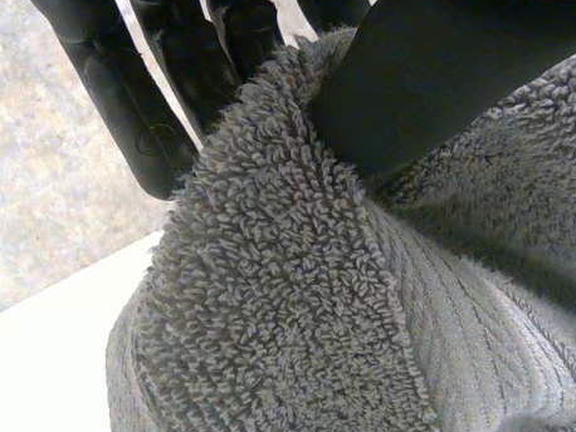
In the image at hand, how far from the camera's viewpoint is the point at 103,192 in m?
0.66

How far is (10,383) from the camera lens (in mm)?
517

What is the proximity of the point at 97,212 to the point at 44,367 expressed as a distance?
213 mm

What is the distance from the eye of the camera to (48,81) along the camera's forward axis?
0.59 m

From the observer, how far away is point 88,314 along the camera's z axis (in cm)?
58.2

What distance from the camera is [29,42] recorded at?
576 mm

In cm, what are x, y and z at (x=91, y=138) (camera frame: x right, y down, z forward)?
(-25.1, -9.9, 63.2)

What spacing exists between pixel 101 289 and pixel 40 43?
304mm

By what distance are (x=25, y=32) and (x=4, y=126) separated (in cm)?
11.5

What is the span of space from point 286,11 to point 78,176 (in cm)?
35.6

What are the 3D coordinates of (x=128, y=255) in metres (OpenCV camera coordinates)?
(-0.210, 0.052, 0.663)

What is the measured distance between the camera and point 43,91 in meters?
0.60

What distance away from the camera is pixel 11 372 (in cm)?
53.2

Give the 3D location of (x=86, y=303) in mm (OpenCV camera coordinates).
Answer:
(-241, 104, 601)

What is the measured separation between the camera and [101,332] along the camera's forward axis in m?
0.55

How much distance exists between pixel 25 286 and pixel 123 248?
131mm

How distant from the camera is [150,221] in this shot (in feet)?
2.27
